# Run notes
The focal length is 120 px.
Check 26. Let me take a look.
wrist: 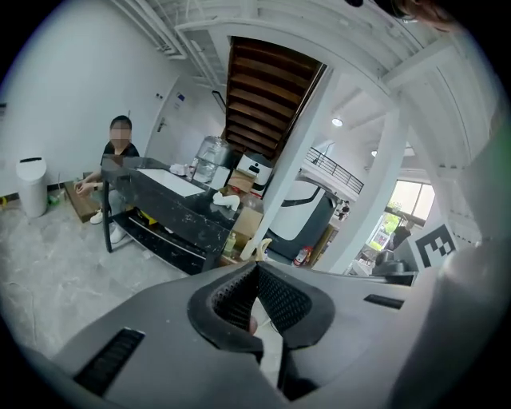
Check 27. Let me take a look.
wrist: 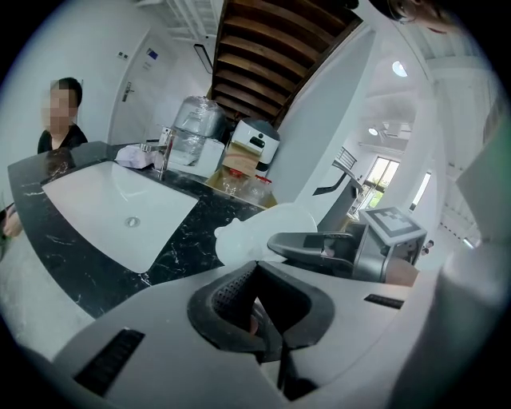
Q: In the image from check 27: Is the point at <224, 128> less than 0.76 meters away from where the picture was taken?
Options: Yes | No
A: No
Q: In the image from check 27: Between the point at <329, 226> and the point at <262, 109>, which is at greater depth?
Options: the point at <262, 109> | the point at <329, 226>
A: the point at <262, 109>
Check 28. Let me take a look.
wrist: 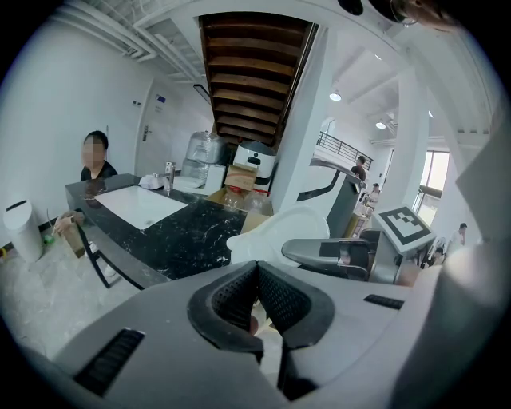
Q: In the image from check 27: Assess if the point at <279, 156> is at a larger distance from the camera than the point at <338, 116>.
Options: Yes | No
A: Yes
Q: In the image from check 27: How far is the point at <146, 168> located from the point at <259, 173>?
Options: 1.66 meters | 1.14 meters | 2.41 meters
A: 1.14 meters
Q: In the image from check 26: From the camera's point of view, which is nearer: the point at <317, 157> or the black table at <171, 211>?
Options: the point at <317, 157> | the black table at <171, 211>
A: the black table at <171, 211>
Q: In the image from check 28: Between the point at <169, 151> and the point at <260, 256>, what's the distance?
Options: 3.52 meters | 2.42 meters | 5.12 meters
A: 3.52 meters
